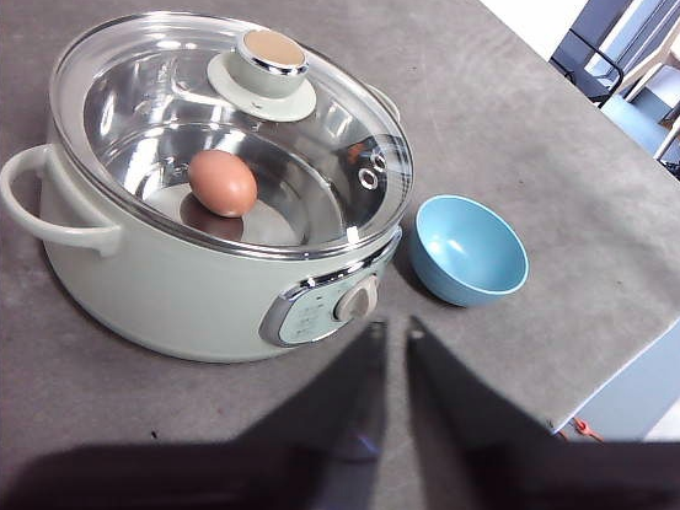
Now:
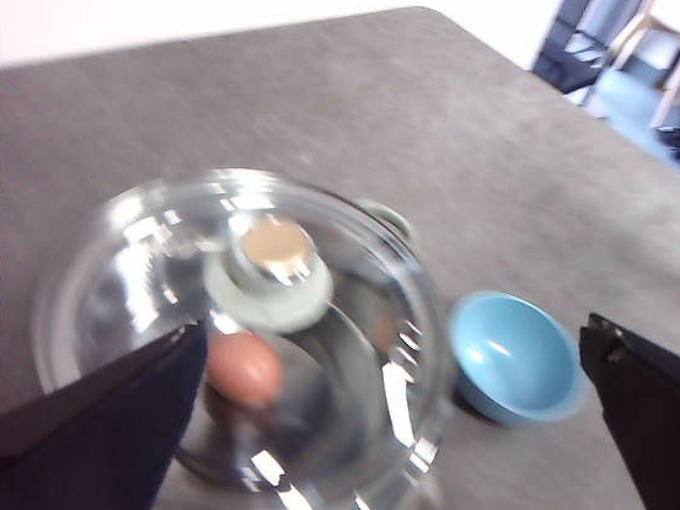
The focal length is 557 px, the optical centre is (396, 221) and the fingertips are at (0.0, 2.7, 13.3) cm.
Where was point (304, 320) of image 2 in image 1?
[287, 121]
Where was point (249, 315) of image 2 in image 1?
[241, 102]
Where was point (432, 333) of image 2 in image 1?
[397, 173]
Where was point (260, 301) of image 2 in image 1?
[251, 93]
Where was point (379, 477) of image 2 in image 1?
[331, 254]
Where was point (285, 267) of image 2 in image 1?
[279, 65]
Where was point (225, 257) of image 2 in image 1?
[229, 54]
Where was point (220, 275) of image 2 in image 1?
[222, 72]
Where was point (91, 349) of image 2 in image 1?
[98, 132]
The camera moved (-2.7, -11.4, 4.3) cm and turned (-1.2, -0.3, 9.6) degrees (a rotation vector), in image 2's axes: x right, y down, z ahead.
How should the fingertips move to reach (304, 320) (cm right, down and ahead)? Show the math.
Match in image 1: (287, 121)
Lens distortion: small
With the camera's turn undone = (287, 121) rotated by (1.2, 0.3, -9.6) degrees = (273, 129)
Shift in y = 129 - 320 = -191 px
Pixels from centre = 129 - 221 = -92 px
Depth = (focal length * move down - pixels from centre * move ahead) / shift = (557 * (-11.4) - (-92) * 4.3) / (-191) = (-6349.8 - (-395.6)) / (-191) = -5954.2 / (-191) = 31.2 cm
Right of the camera = (x - centre x) * depth / focal length = (304 - 396) * 31.2 / 557 = -5.2 cm
Down from the camera = (y - centre y) * depth / focal length = (320 - 221) * 31.2 / 557 = 5.5 cm
From the fingertips = (right, down, depth) - fingertips = (-5.2, 5.5, 31.2) - (0.0, 2.7, 13.3) = (-5.2, 2.8, 17.9) cm
Between the fingers? no
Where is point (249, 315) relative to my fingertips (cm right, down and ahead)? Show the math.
Match in image 1: (241, 102)
Lens distortion: small
With the camera's turn undone = (241, 102) rotated by (1.2, 0.3, -9.6) degrees = (225, 117)
Shift in y = 117 - 315 = -198 px
Pixels from centre = 117 - 221 = -104 px
Depth = (focal length * move down - pixels from centre * move ahead) / shift = (557 * (-11.4) - (-104) * 4.3) / (-198) = (-6349.8 - (-447.2)) / (-198) = -5902.6 / (-198) = 29.8 cm
Right of the camera = (x - centre x) * depth / focal length = (249 - 396) * 29.8 / 557 = -7.9 cm
Down from the camera = (y - centre y) * depth / focal length = (315 - 221) * 29.8 / 557 = 5.0 cm
From the fingertips = (right, down, depth) - fingertips = (-7.9, 5.0, 29.8) - (0.0, 2.7, 13.3) = (-7.9, 2.3, 16.5) cm
Between the fingers? no
